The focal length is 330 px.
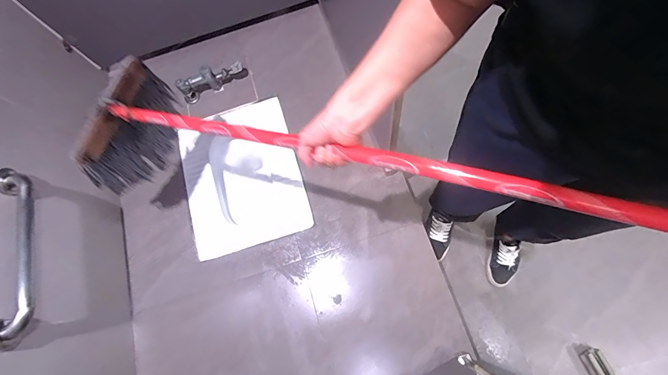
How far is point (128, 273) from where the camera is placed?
3.776 ft

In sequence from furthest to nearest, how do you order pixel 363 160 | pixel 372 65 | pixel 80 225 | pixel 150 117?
pixel 80 225 → pixel 150 117 → pixel 363 160 → pixel 372 65

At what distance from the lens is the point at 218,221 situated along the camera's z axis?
3.933 feet

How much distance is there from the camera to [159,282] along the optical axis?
3.698 feet

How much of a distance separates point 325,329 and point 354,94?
2.652 ft

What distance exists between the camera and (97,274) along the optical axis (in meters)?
1.051

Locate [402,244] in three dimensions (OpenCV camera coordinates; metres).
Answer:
(0.218, 0.184, 1.056)

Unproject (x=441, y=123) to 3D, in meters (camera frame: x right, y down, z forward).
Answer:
(0.418, -0.251, 1.287)

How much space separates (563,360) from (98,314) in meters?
1.445

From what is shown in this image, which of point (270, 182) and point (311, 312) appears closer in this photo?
point (311, 312)

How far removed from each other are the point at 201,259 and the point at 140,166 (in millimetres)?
375

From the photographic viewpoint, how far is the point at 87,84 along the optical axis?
136.9 cm

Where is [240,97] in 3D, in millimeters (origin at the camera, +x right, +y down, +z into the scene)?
(-377, -365, 1340)

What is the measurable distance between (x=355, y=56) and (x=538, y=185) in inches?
44.62

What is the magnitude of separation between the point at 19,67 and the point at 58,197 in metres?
0.528

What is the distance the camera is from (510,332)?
1.078 meters

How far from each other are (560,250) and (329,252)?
763mm

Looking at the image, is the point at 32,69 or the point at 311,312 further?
the point at 32,69

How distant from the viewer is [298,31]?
140.9 cm

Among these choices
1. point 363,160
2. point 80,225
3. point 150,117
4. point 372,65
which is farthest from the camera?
point 80,225

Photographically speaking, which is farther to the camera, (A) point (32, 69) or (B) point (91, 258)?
(A) point (32, 69)

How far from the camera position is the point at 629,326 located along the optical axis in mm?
1058

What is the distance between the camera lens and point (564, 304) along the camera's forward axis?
107.0 centimetres
